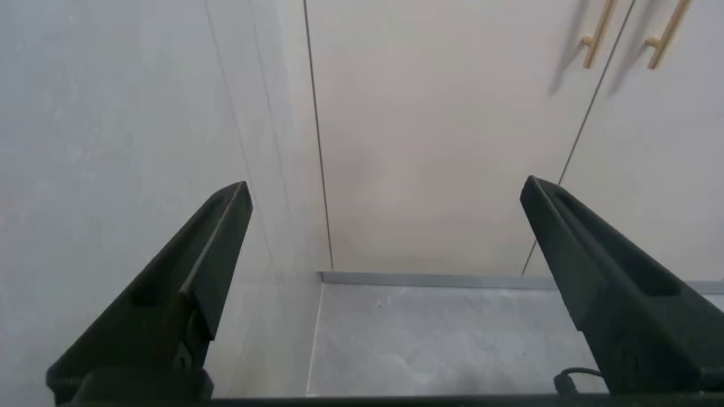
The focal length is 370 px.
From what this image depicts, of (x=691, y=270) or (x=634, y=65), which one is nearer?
(x=634, y=65)

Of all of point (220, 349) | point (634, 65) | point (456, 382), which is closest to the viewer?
point (220, 349)

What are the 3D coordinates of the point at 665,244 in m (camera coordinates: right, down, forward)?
(0.605, 0.073, 0.724)

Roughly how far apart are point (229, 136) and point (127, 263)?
15.0 centimetres

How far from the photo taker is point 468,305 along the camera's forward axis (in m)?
0.854

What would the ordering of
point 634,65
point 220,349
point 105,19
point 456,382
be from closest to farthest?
point 105,19 → point 220,349 → point 634,65 → point 456,382

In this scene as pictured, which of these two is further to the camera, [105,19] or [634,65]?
[634,65]

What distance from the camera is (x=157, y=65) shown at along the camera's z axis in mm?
207

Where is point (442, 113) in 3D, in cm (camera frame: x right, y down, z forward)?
(12.3, -14.1, 55.2)

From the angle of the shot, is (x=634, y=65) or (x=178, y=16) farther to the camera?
(x=634, y=65)

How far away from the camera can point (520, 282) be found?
867mm

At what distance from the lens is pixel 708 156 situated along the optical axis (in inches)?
23.08

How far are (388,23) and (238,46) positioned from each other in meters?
0.229

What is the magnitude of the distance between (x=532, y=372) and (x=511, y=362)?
0.135 feet

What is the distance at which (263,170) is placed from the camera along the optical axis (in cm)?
40.4

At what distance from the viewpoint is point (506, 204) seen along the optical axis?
65.7cm

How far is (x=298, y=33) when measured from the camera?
0.482 meters

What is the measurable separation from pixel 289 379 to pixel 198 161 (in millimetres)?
414

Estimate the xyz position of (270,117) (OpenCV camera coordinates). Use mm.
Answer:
(-105, -107, 432)

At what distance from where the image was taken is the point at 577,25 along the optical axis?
47.1 cm

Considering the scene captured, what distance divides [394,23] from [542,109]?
25.3cm

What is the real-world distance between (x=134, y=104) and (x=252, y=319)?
262mm

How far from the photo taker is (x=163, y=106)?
21.4cm
